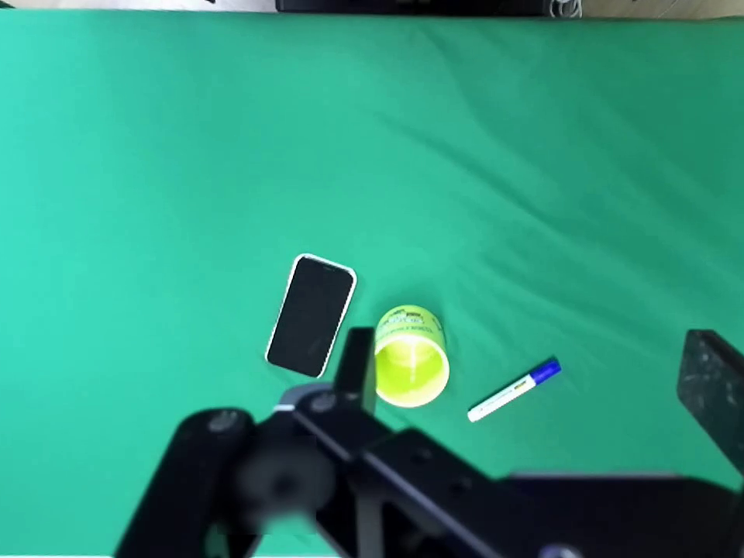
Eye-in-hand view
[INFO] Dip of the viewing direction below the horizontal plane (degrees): 72
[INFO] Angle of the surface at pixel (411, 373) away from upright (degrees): 35
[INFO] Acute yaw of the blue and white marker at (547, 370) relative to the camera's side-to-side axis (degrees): 37
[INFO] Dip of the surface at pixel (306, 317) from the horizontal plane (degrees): 1
